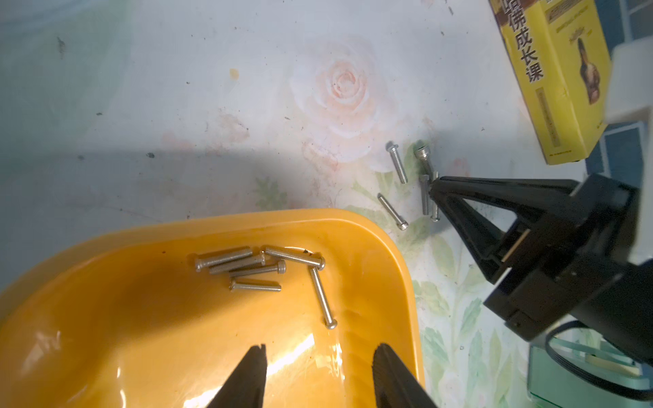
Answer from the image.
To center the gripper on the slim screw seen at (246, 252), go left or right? left
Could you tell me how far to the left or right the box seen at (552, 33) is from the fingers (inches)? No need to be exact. right by 10 inches
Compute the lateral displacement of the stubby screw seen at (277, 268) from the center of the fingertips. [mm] left by 28 millimetres
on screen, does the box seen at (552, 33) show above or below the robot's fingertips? above
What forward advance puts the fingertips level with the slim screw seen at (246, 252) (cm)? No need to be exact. 6 centimetres
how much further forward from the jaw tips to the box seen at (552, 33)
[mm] 249 millimetres
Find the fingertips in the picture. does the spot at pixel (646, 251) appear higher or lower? higher
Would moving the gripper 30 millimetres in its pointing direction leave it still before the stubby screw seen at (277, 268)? yes
